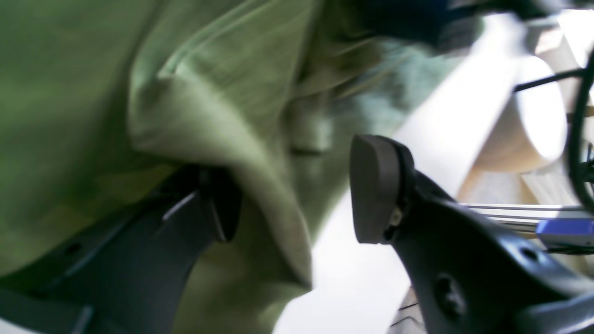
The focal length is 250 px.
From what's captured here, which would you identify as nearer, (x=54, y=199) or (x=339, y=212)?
(x=54, y=199)

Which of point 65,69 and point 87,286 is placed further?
point 65,69

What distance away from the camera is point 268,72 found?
12.1 cm

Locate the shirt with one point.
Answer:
(209, 116)

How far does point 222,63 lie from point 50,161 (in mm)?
75

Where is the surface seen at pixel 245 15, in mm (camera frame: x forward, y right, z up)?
(117, -27, 72)

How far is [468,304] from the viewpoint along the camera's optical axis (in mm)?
60

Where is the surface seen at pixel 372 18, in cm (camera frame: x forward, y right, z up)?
(12.3, 3.5, 7.4)

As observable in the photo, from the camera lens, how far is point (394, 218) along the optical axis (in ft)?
0.277

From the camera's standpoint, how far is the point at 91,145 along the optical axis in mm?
97

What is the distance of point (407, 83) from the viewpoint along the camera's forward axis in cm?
16.7

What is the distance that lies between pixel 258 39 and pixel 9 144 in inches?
4.08

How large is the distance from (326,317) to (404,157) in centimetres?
10.7

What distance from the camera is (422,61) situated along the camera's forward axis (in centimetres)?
17.3

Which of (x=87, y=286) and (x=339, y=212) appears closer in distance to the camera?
(x=87, y=286)

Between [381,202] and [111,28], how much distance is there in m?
0.124

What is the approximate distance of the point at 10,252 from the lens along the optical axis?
8.9cm

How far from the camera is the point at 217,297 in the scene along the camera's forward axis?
11.6 cm
